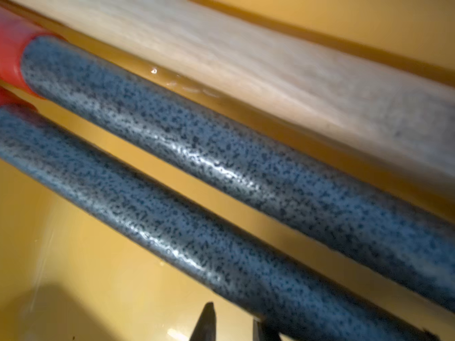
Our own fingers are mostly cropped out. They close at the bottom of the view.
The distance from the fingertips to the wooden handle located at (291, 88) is 3.5 inches.
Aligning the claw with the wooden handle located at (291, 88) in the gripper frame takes 0.7 inches right and 3.3 inches up.
